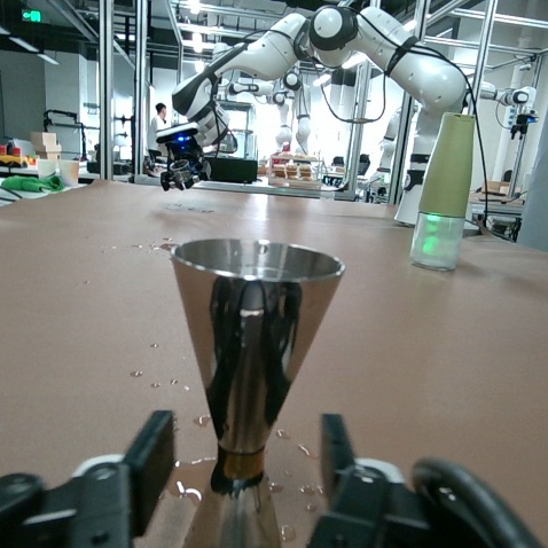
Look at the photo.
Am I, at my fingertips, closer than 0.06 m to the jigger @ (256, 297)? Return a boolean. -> False
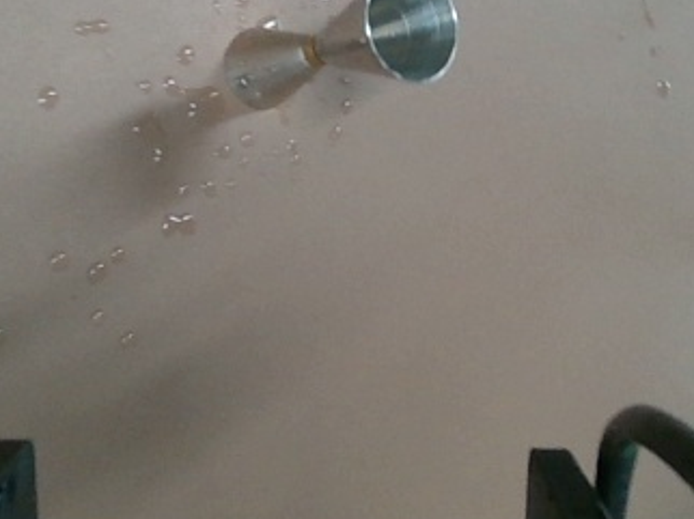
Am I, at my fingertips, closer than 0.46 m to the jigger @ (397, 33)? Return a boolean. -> True
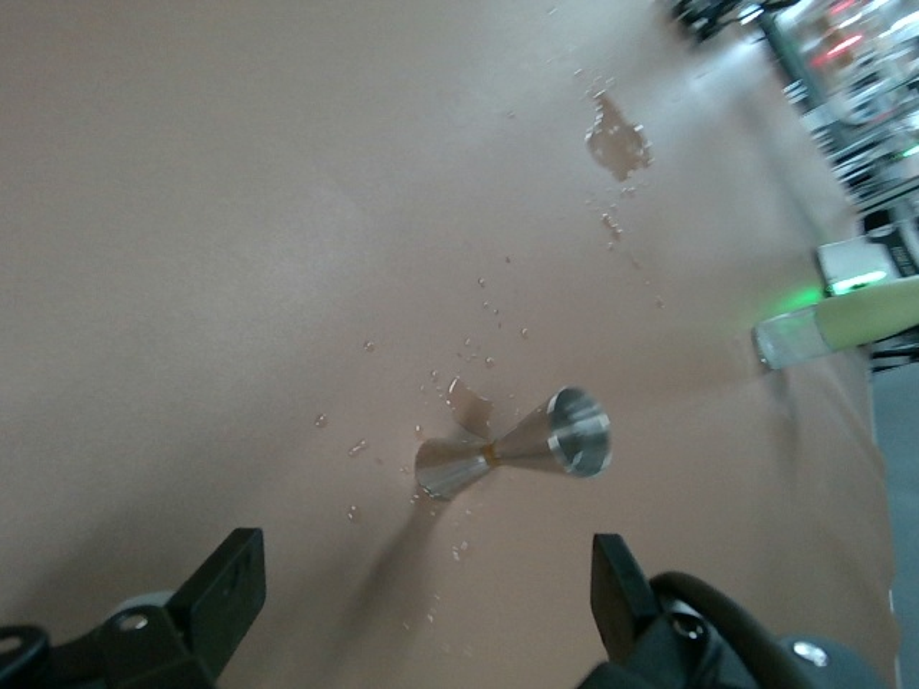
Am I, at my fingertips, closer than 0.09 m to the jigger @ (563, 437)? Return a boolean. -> False
